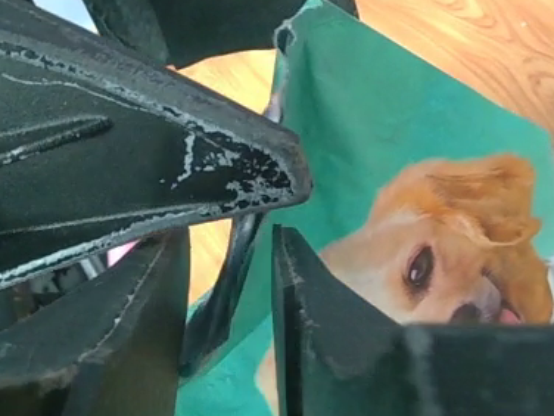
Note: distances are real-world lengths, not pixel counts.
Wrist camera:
**Give an estimate of the distance between pixel x=181, y=14 and pixel x=263, y=130.**
Roughly 8.5 cm.

**Going by depth from the camera, is pixel x=148, y=214 the nearer one relative to pixel x=134, y=316? Return a boolean.**
False

**Give the depth of pixel x=263, y=130 relative to the camera.**
Roughly 10.5 cm from the viewpoint.

**Measure how far pixel x=103, y=207 and pixel x=148, y=214 are from each other.**
Somewhere around 0.9 cm.

